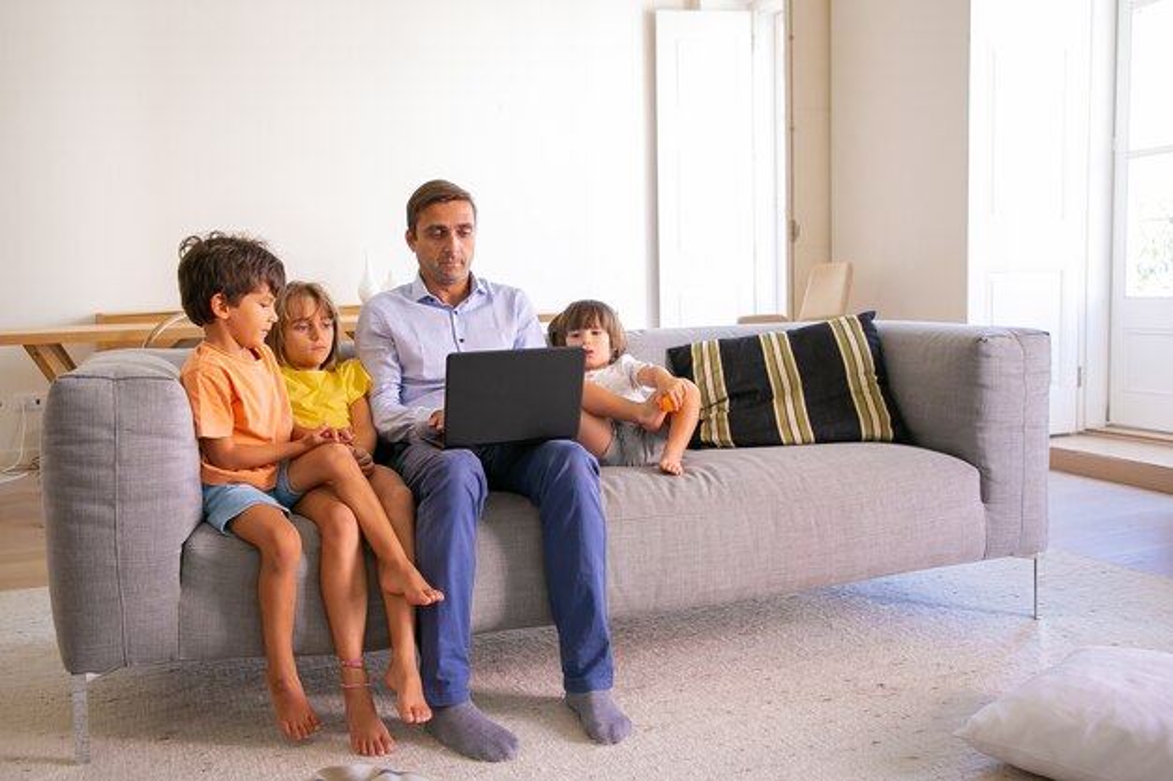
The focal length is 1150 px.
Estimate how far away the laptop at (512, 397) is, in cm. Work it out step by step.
Opposite edges: (444, 400), (582, 394)
Actual span ≈ 26.1 cm
Span in the image = sqrt((582 - 444)^2 + (400 - 394)^2) = 138 px
Distance from the camera = focal length * actual span / span in the image = 1150 * 26.1 / 138 = 217.5 cm
